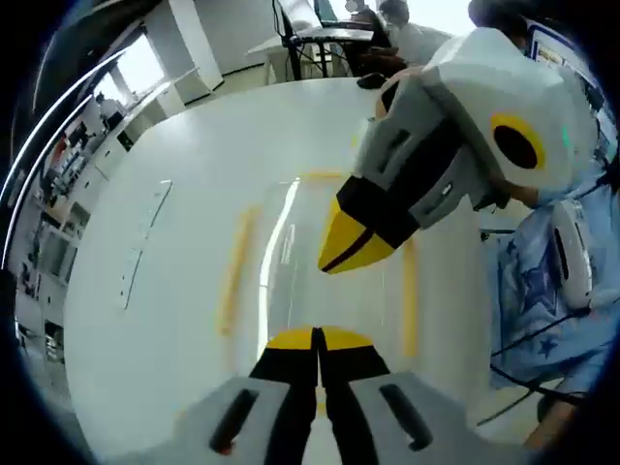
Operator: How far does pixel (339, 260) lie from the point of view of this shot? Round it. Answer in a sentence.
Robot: From where the picture was taken, pixel (339, 260) is about 13 centimeters away.
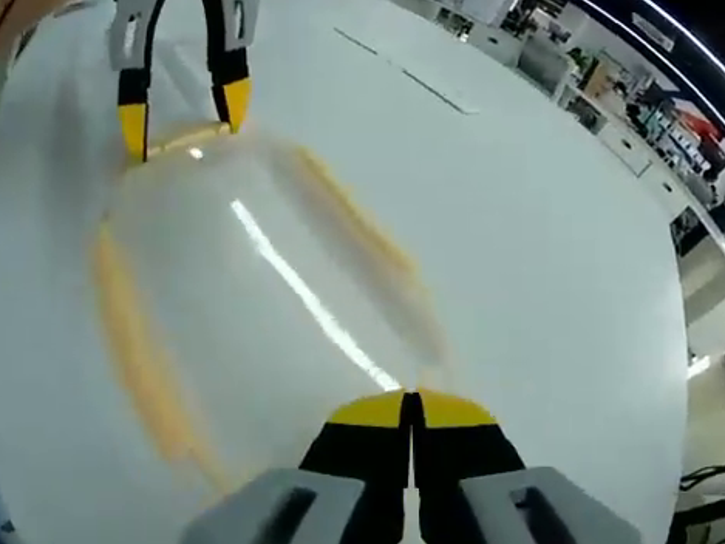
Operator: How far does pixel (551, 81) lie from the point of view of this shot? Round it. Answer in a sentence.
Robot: From where the picture was taken, pixel (551, 81) is about 154 centimeters away.
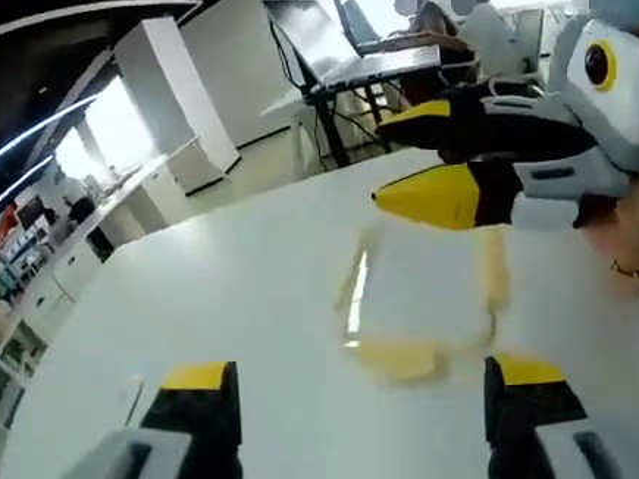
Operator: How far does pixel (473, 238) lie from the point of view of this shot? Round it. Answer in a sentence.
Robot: From where the picture was taken, pixel (473, 238) is about 30 centimeters away.
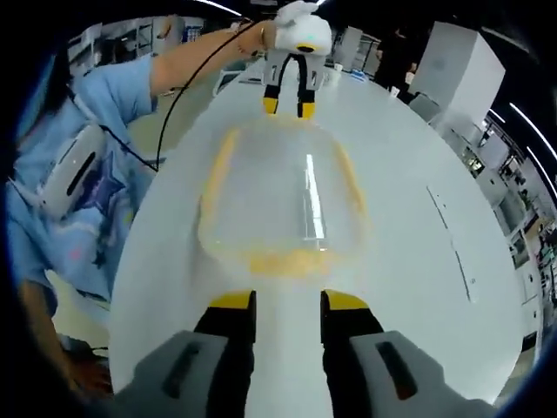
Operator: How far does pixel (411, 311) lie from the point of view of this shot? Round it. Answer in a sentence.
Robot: From where the picture was taken, pixel (411, 311) is about 18 centimeters away.
